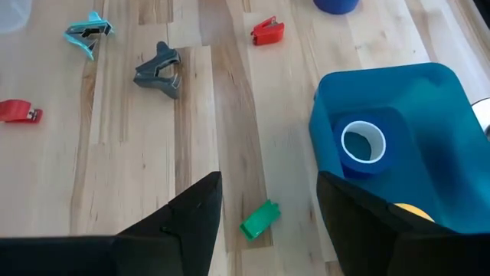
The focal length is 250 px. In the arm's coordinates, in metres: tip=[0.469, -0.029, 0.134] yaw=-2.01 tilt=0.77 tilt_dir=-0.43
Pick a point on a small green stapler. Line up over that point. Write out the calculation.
Small green stapler: pixel (260, 219)
Going straight down, the gripper lands at: (262, 214)
Error right in the image ~ -0.002 m
Error up in the image ~ -0.004 m
Image right, in the arm's axes = (cos(yaw), sin(yaw)) = (cos(-2.01), sin(-2.01)) = (-0.425, -0.905)
Image up, in the arm's axes = (-sin(yaw), cos(yaw)) = (0.905, -0.425)
Move = error right * image right + error up * image up = -0.002 * (-0.425, -0.905) + (-0.004) * (0.905, -0.425) = (-0.003, 0.004) m
Goal = tip + move = (0.469, -0.029) + (-0.003, 0.004) = (0.466, -0.025) m
Distance to move = sqrt((-0.003)**2 + 0.004**2) = 0.005 m
Lined up before the move (within 0.02 m)? 0.005 < 0.02, so yes
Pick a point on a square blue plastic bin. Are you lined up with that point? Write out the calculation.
Square blue plastic bin: pixel (425, 100)
Going straight down, the gripper lands at: (262, 214)
Error right in the image ~ 0.165 m
Error up in the image ~ 0.108 m
Image right, in the arm's axes = (cos(yaw), sin(yaw)) = (cos(-2.01), sin(-2.01)) = (-0.425, -0.905)
Image up, in the arm's axes = (-sin(yaw), cos(yaw)) = (0.905, -0.425)
Move = error right * image right + error up * image up = 0.165 * (-0.425, -0.905) + 0.108 * (0.905, -0.425) = (0.028, -0.195) m
Goal = tip + move = (0.469, -0.029) + (0.028, -0.195) = (0.497, -0.224) m
Distance to move = sqrt(0.028**2 + (-0.195)**2) = 0.197 m
Lined up (within 0.02 m)? 0.197 >= 0.02, so no
